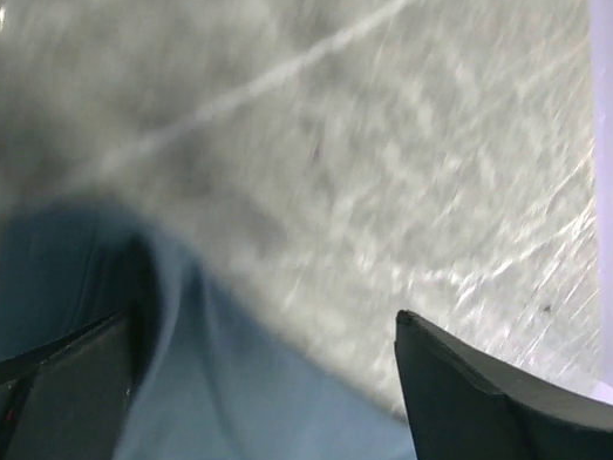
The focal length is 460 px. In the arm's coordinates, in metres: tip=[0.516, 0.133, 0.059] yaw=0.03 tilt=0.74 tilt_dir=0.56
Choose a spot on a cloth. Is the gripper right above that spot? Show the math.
Cloth: pixel (246, 445)
Where the gripper would land: (205, 266)
Error right in the image ≈ 0.011 m
Error up in the image ≈ -0.108 m
Image right, in the arm's axes = (cos(yaw), sin(yaw)) = (cos(0.03), sin(0.03)) = (1.000, 0.030)
Image up, in the arm's axes = (-sin(yaw), cos(yaw)) = (-0.030, 1.000)
Move = error right × image right + error up × image up = 0.011 × (1.000, 0.030) + (-0.108) × (-0.030, 1.000) = (0.014, -0.108) m
New position = tip + move = (0.516, 0.133) + (0.014, -0.108) = (0.530, 0.025) m
Distance to move = √(0.014² + (-0.108)²) = 0.109 m
Lined up (within 0.02 m)? 0.109 ≥ 0.02, so no
